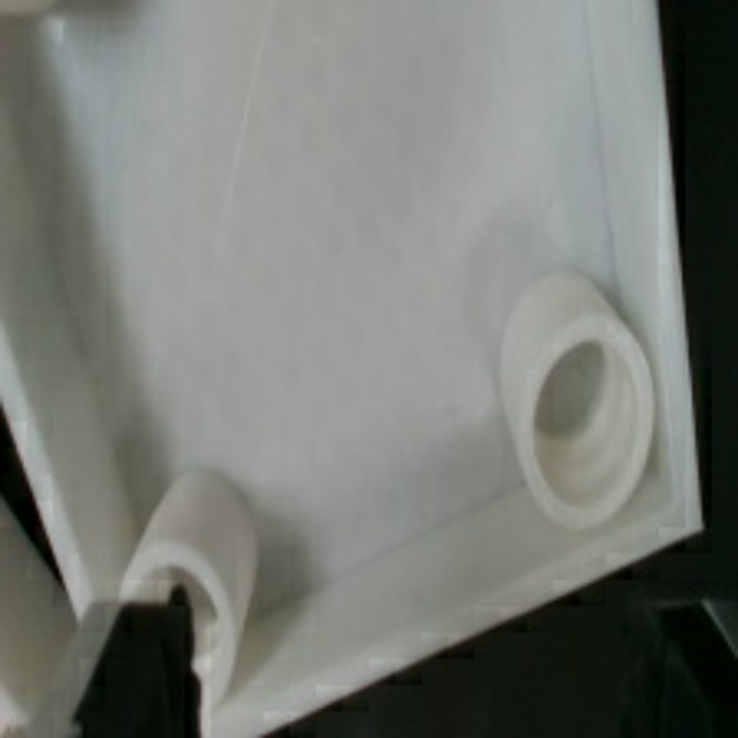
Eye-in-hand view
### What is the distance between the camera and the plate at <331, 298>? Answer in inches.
6.0 inches

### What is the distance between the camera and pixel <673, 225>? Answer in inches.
4.9 inches

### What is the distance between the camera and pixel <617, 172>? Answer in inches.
5.4 inches

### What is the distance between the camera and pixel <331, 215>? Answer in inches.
5.8 inches

